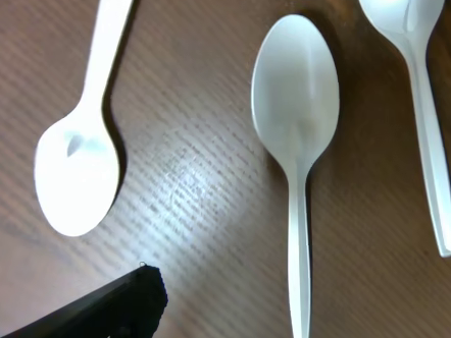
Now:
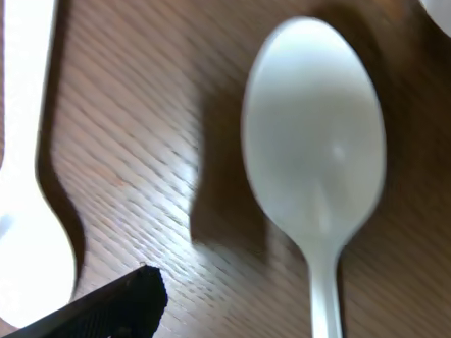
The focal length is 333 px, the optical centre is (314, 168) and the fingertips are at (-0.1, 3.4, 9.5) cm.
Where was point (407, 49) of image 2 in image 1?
[356, 40]
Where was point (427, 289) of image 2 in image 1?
[365, 206]
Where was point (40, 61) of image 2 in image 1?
[115, 32]
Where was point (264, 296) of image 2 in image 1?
[255, 212]
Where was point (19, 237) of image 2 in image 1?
[84, 155]
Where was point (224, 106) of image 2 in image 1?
[237, 70]
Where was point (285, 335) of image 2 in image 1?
[267, 243]
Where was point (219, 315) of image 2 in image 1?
[220, 226]
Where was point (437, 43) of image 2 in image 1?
[373, 38]
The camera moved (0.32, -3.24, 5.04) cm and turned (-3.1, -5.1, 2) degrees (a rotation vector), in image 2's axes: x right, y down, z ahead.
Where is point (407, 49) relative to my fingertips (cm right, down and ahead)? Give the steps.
Match in image 1: (356, 40)
Lens distortion: small
With the camera's turn undone = (356, 40) rotated by (3.1, 5.1, -2) degrees = (383, 15)
Parallax in y = 15 - 49 = -34 px
Pixels from centre = 15 - 168 = -153 px
Depth = (focal length * move down - pixels from centre * move ahead) / parallax = (333 * (-3.24) - (-153) * 5.04) / (-34) = (-1078.92 - (-771.12)) / (-34) = -307.8 / (-34) = 9.1 cm
Right of the camera = (x - centre x) * depth / focal length = (407 - 314) * 9.1 / 333 = 2.5 cm
Down from the camera = (y - centre y) * depth / focal length = (49 - 168) * 9.1 / 333 = -3.3 cm
Offset = (right, down, depth) - fingertips = (2.5, -3.3, 9.1) - (-0.1, 3.4, 9.5) = (2.6, -6.7, -0.4) cm
Between the fingers? no
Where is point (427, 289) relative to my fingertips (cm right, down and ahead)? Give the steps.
Match in image 1: (365, 206)
Lens distortion: small
With the camera's turn undone = (365, 206) rotated by (3.1, 5.1, -2) degrees = (397, 186)
Parallax in y = 186 - 289 = -103 px
Pixels from centre = 186 - 168 = 18 px
Depth = (focal length * move down - pixels from centre * move ahead) / parallax = (333 * (-3.24) - 18 * 5.04) / (-103) = (-1078.92 - 90.72) / (-103) = -1169.64 / (-103) = 11.4 cm
Right of the camera = (x - centre x) * depth / focal length = (427 - 314) * 11.4 / 333 = 3.9 cm
Down from the camera = (y - centre y) * depth / focal length = (289 - 168) * 11.4 / 333 = 4.1 cm
Offset = (right, down, depth) - fingertips = (3.9, 4.1, 11.4) - (-0.1, 3.4, 9.5) = (4.0, 0.7, 1.9) cm
Between the fingers? maybe
